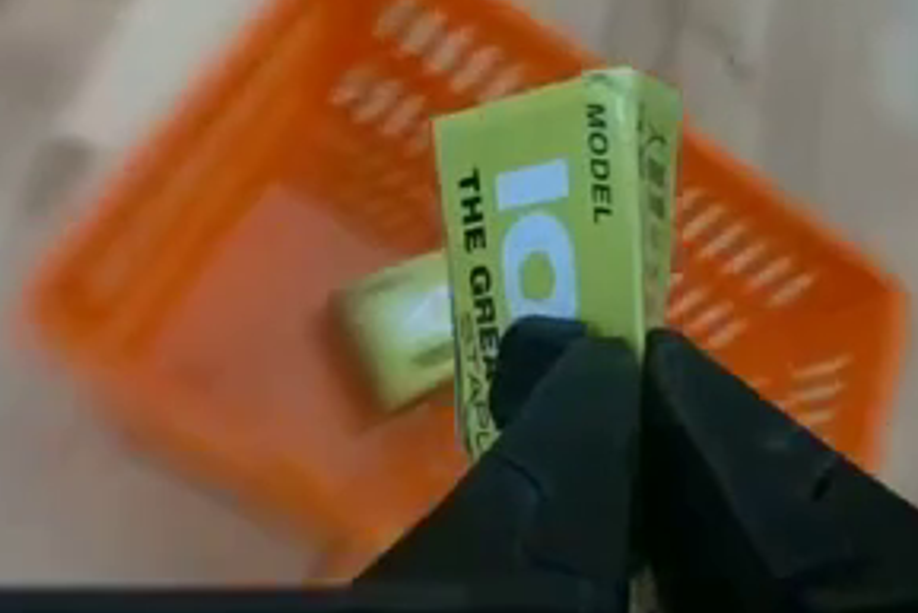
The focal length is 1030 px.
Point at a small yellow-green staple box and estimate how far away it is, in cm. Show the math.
Location: (563, 154)
Opposite edges: (448, 269), (667, 252)
Size in the image = √((667 − 448)² + (269 − 252)²) = 220 px
True size ≈ 2.5 cm
Depth = focal length × true size / size in the image = 1030 × 2.5 / 220 = 11.7 cm
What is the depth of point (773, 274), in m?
0.251
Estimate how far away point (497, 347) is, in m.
0.110
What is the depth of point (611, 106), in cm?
10.6
